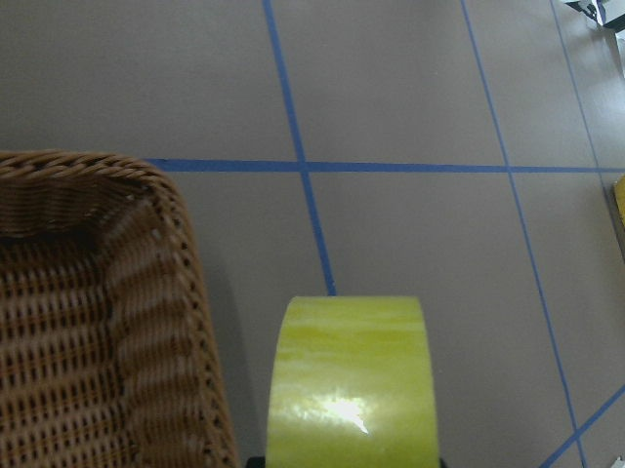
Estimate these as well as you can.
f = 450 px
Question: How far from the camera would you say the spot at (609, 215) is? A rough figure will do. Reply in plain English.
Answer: About 909 millimetres.

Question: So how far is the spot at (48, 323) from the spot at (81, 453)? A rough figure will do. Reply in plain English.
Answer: About 77 millimetres.

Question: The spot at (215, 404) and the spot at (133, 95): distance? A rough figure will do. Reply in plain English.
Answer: Approximately 229 millimetres.

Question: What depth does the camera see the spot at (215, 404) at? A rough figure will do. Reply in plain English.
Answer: About 259 millimetres.

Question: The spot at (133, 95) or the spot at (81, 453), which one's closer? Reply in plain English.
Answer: The spot at (81, 453) sits closer.

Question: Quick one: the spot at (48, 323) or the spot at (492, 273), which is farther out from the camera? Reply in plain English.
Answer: The spot at (492, 273) is the more distant one.

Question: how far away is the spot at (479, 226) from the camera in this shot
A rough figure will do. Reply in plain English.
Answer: Somewhere near 597 millimetres.

